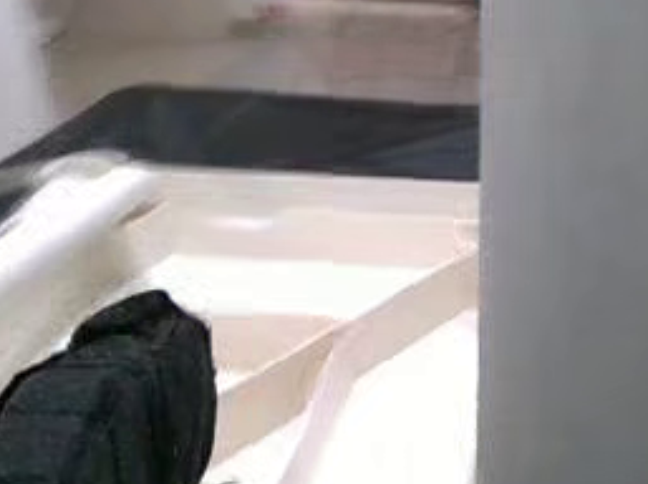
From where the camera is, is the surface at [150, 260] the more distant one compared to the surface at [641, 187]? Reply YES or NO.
YES
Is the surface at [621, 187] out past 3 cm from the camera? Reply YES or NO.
YES
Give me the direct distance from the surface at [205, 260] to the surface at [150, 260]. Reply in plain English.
Estimated: 2.9 cm.
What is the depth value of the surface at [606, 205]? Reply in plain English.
6.6 cm or so.
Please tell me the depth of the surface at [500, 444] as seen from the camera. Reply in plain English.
I'd say 8.2 cm.
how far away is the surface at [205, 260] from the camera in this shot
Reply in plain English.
Somewhere near 53.6 cm.
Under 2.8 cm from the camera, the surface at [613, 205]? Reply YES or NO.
NO
